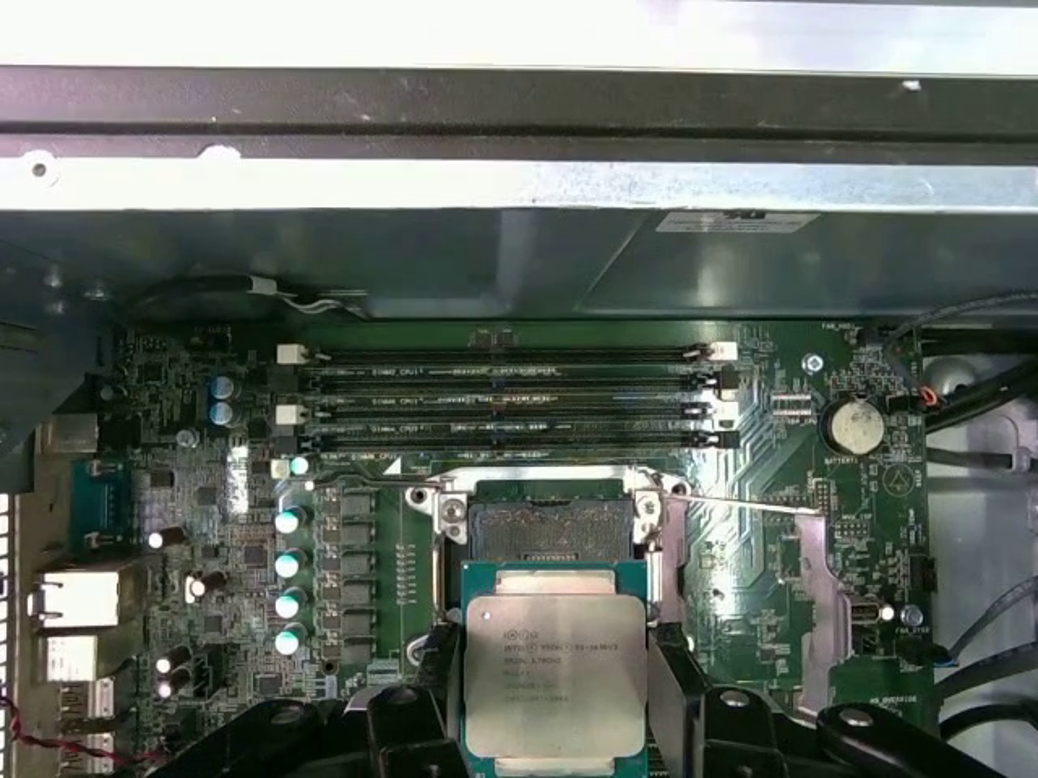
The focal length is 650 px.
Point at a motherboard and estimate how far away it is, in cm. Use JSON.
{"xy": [283, 525], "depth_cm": 22.1}
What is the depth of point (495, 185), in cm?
8.5
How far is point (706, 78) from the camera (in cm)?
8.6
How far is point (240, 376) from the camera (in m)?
0.23
